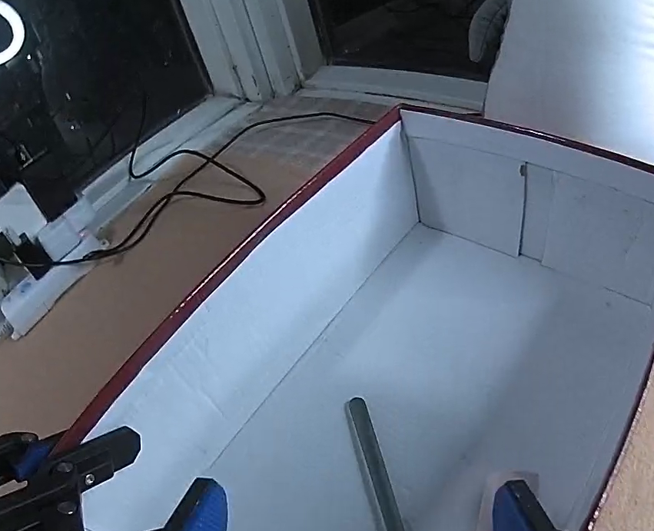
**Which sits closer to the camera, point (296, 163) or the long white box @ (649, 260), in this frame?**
The long white box @ (649, 260) is closer.

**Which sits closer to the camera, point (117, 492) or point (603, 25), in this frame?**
Point (117, 492) is closer.

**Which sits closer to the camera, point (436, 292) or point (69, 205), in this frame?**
Point (436, 292) is closer.

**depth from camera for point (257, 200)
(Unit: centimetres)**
Estimated at 44.0 centimetres.

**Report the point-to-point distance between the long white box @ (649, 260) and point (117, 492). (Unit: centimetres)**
I get 32.7 centimetres.

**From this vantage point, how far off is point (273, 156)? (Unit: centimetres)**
About 50.4 centimetres from the camera.

